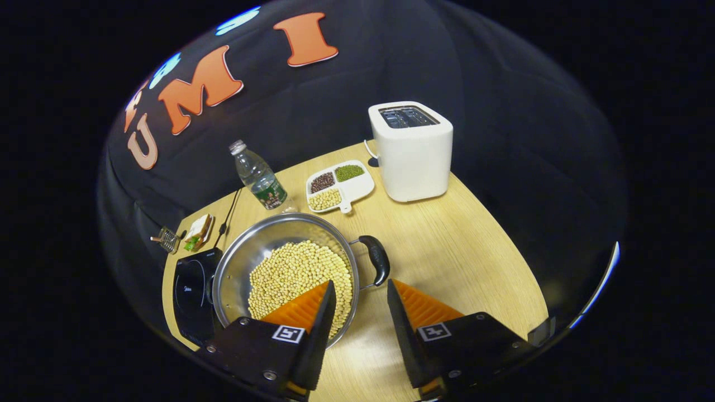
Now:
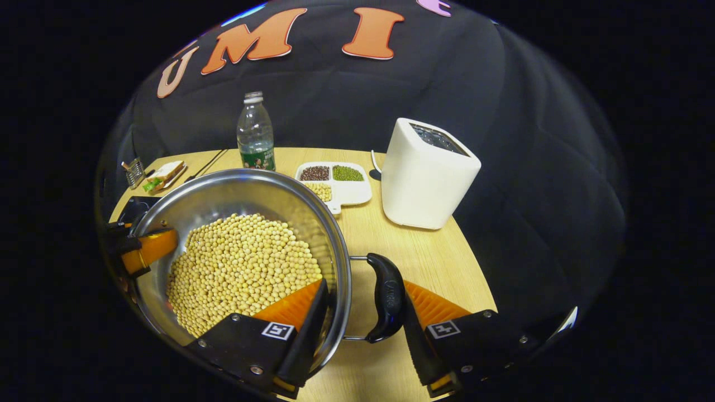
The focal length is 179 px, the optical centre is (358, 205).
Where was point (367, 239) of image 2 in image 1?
[381, 224]
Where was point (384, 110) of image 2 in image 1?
[358, 101]
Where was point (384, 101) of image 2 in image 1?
[354, 93]
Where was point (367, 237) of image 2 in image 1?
[381, 221]
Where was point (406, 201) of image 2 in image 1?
[402, 180]
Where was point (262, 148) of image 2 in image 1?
[268, 182]
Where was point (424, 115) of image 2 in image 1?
[398, 91]
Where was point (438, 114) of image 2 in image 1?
[409, 86]
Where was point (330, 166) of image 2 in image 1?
[332, 170]
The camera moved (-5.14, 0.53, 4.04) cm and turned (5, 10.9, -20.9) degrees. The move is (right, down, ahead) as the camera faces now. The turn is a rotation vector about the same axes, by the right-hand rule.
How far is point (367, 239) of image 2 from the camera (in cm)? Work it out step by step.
Same point in image 1: (381, 224)
Lens distortion: small
Corrected for the turn = (381, 224) rotated by (-5, -10.9, 20.9) degrees = (336, 241)
Parallax in x = 336 - 367 = -31 px
Pixels from centre = 336 - 358 = -22 px
Depth = (focal length * move right - pixels from centre * move ahead) / parallax = (179 * (-5.14) - (-22) * 4.04) / (-31) = (-920.06 - (-88.88)) / (-31) = -831.18 / (-31) = 26.8 cm
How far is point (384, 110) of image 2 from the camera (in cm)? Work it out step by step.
Same point in image 1: (358, 101)
Lens distortion: too large to triangulate
Depth by eye: about 50.3 cm
